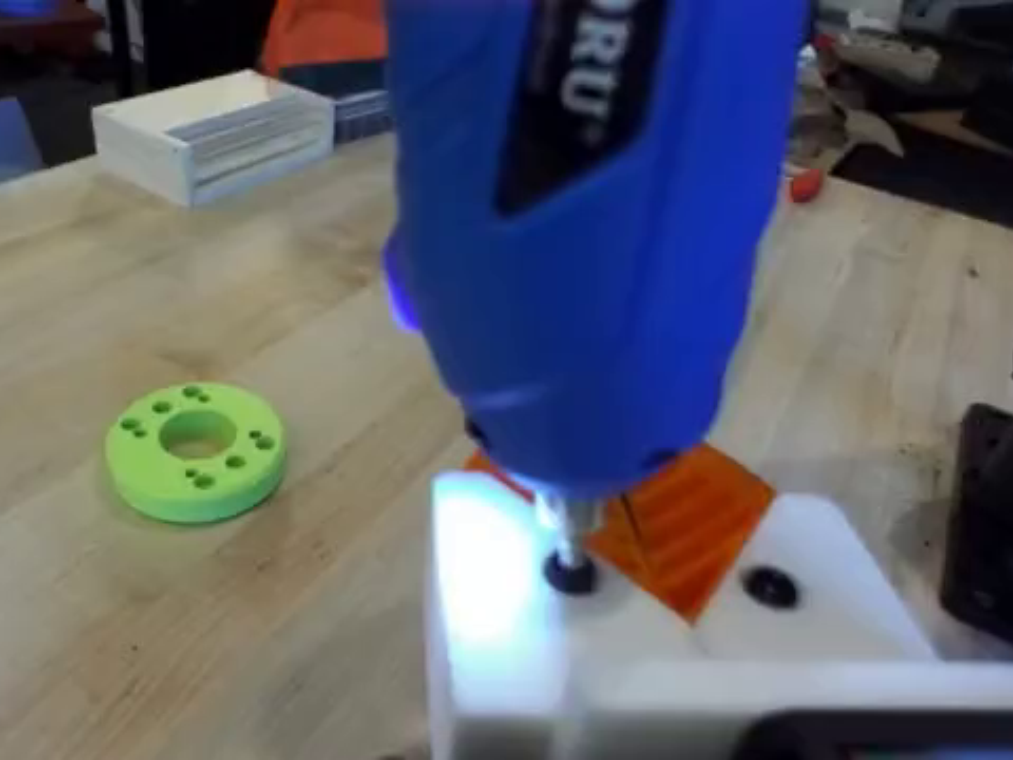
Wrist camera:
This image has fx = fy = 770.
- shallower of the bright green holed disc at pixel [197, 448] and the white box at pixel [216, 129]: bright green holed disc
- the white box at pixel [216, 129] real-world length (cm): 21.5
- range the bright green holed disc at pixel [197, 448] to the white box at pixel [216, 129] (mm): 346
